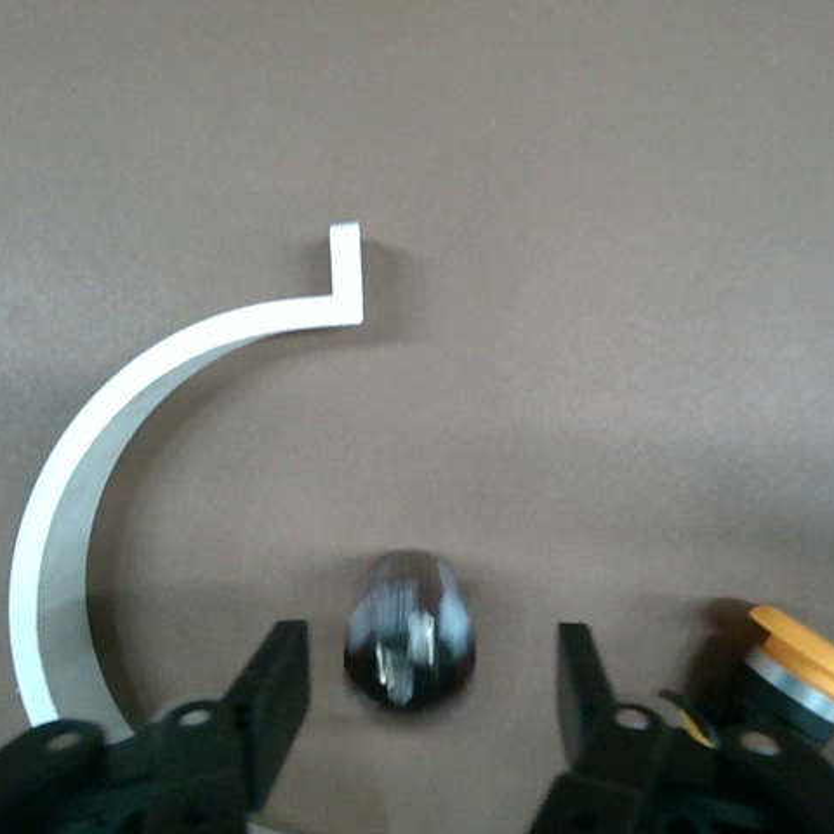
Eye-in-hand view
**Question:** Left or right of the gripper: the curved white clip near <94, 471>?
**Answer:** left

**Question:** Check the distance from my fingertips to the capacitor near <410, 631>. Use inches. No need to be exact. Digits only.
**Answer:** 1

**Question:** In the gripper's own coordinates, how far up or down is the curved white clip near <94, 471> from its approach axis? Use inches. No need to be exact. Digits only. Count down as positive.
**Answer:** -2

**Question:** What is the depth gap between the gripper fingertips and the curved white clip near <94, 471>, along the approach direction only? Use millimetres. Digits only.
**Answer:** 10

